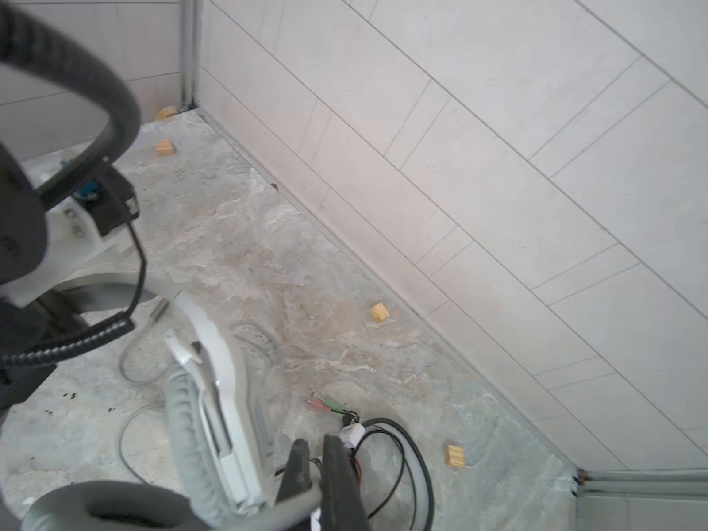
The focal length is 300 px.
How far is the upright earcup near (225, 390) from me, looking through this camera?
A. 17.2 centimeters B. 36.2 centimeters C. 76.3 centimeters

A

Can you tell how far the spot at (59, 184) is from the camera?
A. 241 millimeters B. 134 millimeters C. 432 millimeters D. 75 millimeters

B

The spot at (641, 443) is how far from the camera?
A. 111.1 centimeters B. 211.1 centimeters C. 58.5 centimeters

C

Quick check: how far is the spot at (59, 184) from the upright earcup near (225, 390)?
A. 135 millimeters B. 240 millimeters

A

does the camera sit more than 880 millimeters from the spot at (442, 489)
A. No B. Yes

A

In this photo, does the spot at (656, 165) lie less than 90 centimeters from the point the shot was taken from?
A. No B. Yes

B

